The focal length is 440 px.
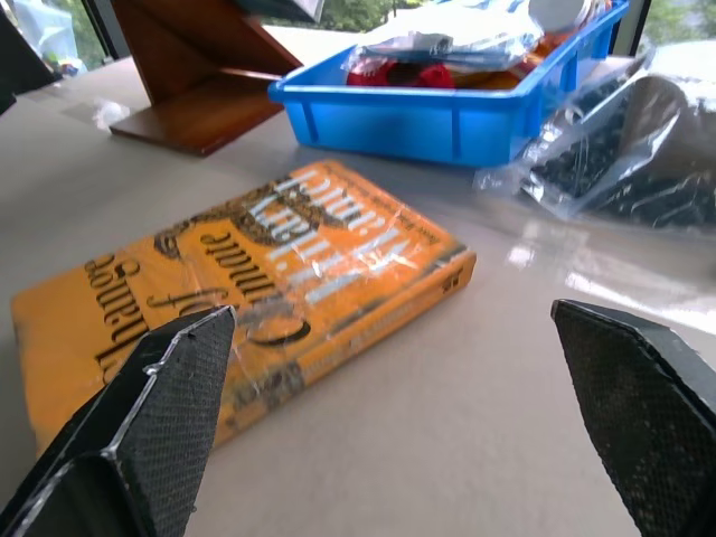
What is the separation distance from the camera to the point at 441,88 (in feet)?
1.247

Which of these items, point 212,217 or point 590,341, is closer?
point 590,341

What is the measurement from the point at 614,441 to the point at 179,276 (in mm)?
232

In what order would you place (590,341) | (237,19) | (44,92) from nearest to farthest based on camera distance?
(590,341)
(237,19)
(44,92)

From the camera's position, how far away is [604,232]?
29.3 centimetres

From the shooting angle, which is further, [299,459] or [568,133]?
[568,133]

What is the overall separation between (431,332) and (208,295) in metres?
0.125

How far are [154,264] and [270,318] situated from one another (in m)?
0.093

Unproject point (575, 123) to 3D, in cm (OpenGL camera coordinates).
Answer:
(16.8, 10.9, -32.8)

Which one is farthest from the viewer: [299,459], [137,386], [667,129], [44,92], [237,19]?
[44,92]

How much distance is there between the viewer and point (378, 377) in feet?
0.760

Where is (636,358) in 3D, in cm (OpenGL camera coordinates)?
(4.7, -1.5, -7.1)

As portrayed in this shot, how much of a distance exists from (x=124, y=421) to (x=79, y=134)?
643 mm

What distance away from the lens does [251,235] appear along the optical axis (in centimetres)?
27.9

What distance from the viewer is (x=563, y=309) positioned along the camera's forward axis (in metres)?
0.096

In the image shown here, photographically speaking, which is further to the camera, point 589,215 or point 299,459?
point 589,215

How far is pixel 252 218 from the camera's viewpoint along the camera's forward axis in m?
0.293

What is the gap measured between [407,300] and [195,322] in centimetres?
15.9

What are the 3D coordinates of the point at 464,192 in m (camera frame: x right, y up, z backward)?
(0.090, 0.060, -0.351)

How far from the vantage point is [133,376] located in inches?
2.57

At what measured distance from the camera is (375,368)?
236mm

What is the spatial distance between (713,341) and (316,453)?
0.208 meters

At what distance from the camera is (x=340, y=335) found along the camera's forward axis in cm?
21.3
